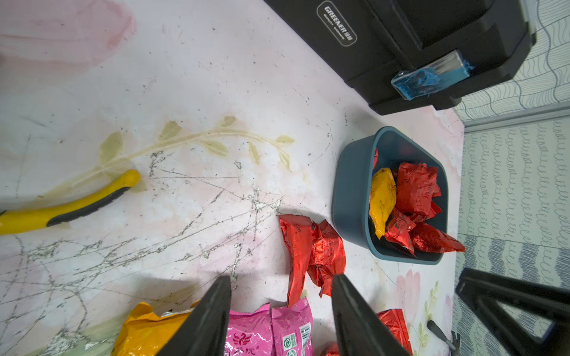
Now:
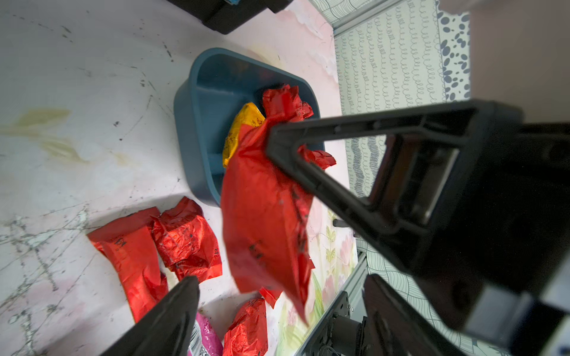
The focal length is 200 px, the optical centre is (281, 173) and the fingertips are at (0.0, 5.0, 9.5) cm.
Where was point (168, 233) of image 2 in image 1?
[322, 239]
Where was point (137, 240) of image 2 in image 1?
[305, 233]
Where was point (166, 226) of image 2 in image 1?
[322, 233]
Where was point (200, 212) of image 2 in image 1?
[337, 236]
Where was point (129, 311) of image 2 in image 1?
[278, 281]
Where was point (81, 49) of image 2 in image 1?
[309, 108]
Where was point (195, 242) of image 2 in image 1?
[331, 257]
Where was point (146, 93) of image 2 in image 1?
[328, 141]
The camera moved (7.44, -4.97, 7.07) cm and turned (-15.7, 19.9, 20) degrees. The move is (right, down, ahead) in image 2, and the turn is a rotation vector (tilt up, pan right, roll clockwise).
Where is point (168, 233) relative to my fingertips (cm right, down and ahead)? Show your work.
In image 1: (322, 239)
Lens distortion: small
Without the rotation = (322, 239) rotated by (15.7, -19.9, -20) degrees = (262, 177)
Shift in x = 262 - 168 = 94 px
Pixels from centre = 262 - 281 = -19 px
Depth = (focal length · move right - pixels from centre · move ahead) / shift = (200 · 7.44 - (-19) · 7.07) / 94 = (1488 - (-134.33)) / 94 = 1622.33 / 94 = 17.3 cm
Right of the camera ≈ -9.8 cm
Down from the camera ≈ 4.8 cm
From the fingertips = (right, down, depth) - fingertips = (-9.8, 4.8, 17.3) - (0.0, 5.0, 9.5) = (-9.8, -0.2, 7.8) cm
Between the fingers? no
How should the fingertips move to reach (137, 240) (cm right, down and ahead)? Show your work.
In image 1: (305, 233)
Lens distortion: small
Without the rotation = (305, 233) rotated by (15.7, -19.9, -20) degrees = (245, 178)
Shift in x = 245 - 137 = 108 px
Pixels from centre = 245 - 281 = -36 px
Depth = (focal length · move right - pixels from centre · move ahead) / shift = (200 · 7.44 - (-36) · 7.07) / 108 = (1488 - (-254.52)) / 108 = 1742.52 / 108 = 16.1 cm
Right of the camera ≈ -11.6 cm
Down from the camera ≈ 5.1 cm
From the fingertips = (right, down, depth) - fingertips = (-11.6, 5.1, 16.1) - (0.0, 5.0, 9.5) = (-11.6, 0.1, 6.6) cm
Between the fingers? no
